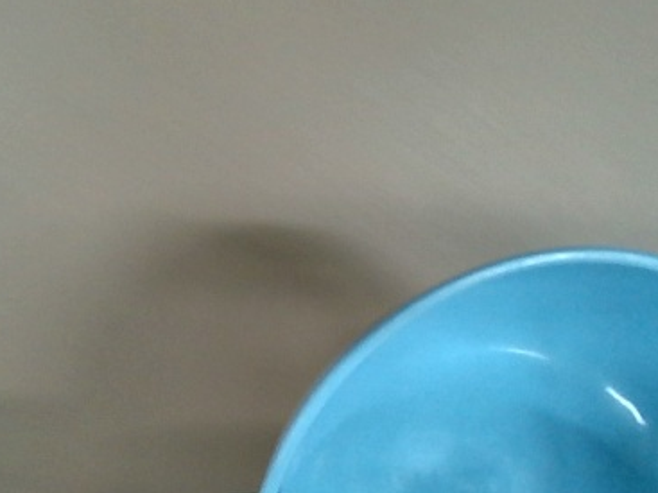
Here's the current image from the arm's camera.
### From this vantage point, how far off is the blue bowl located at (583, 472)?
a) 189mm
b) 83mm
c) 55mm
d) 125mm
a

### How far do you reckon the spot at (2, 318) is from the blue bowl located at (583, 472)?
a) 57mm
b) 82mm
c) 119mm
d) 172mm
d

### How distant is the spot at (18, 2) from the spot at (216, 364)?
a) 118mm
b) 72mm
a

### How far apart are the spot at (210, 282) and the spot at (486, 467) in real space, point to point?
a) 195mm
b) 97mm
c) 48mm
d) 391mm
b

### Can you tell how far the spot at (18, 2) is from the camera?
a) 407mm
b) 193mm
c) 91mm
b

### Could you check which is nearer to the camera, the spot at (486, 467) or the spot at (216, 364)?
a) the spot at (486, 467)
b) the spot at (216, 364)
a

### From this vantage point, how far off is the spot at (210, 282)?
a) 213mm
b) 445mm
a

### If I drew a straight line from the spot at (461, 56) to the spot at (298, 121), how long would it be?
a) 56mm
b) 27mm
a

